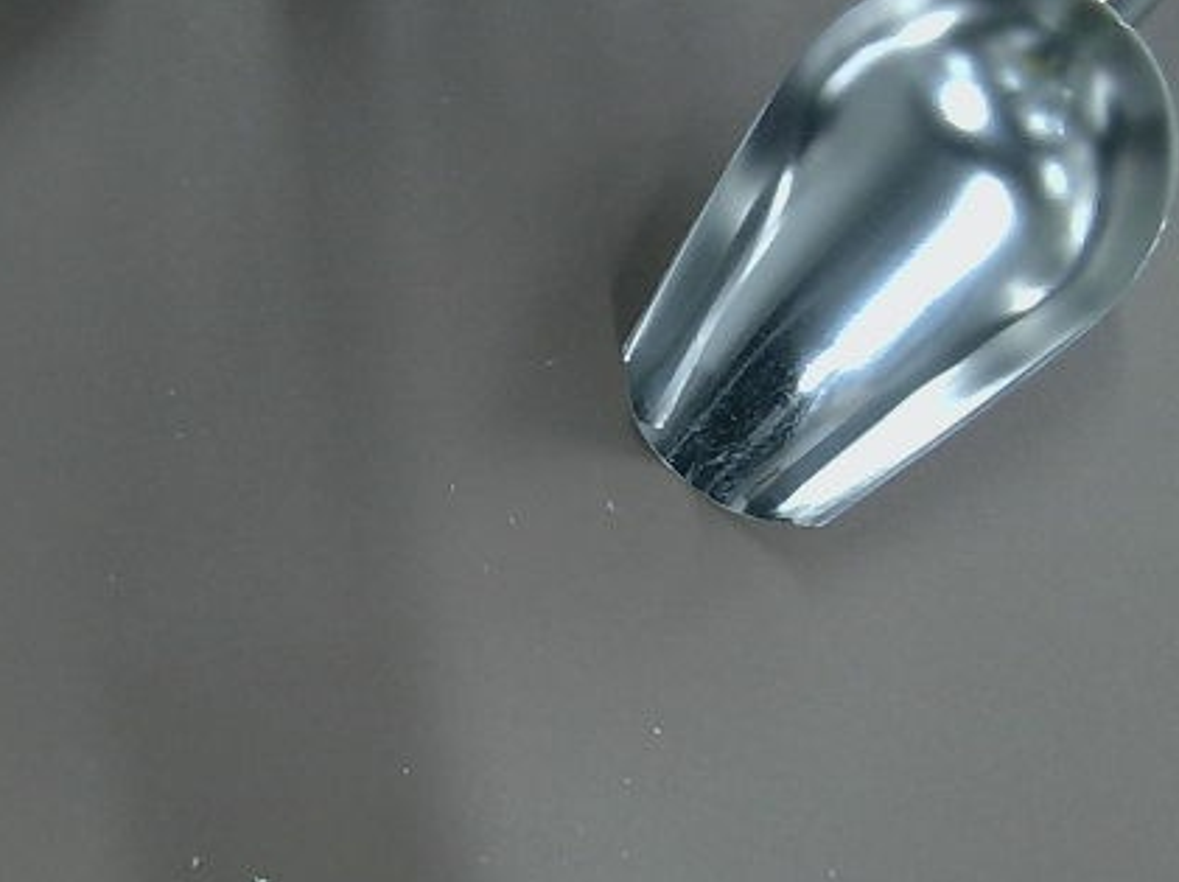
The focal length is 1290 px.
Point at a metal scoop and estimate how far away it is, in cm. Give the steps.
Position in the image: (900, 250)
Edge pixels: (818, 39), (1126, 282)
Apparent size = √((1126 - 818)² + (282 - 39)²) = 392 px
Physical size ≈ 9.8 cm
Distance = focal length × physical size / apparent size = 1290 × 9.8 / 392 = 32.3 cm
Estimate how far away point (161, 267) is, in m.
0.366
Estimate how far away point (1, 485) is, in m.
0.368
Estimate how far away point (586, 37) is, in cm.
36.0
